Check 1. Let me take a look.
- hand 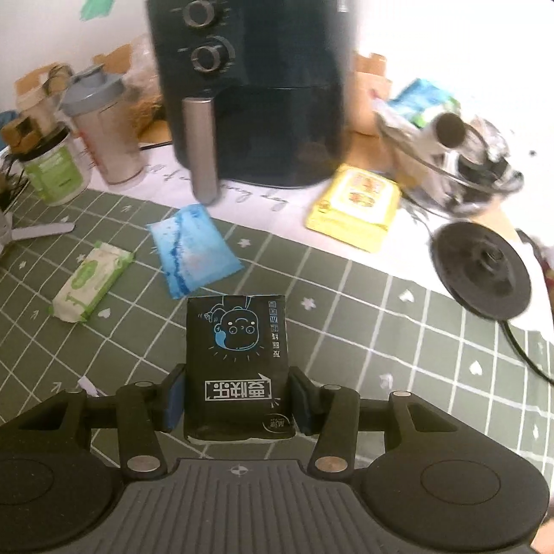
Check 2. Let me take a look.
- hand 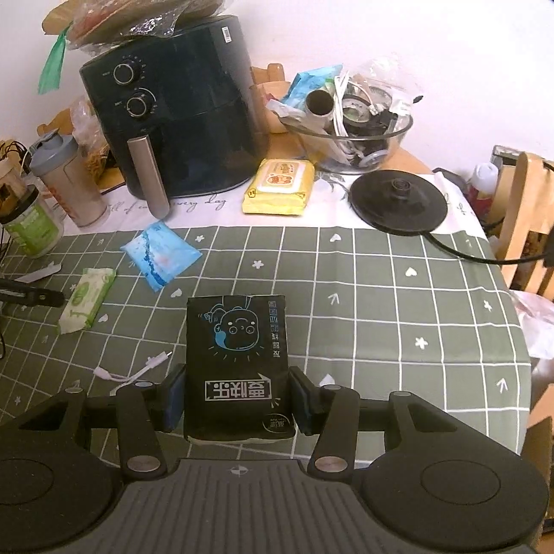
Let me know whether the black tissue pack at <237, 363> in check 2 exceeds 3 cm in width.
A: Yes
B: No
A: Yes
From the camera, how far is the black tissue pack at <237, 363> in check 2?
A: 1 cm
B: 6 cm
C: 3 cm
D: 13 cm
D: 13 cm
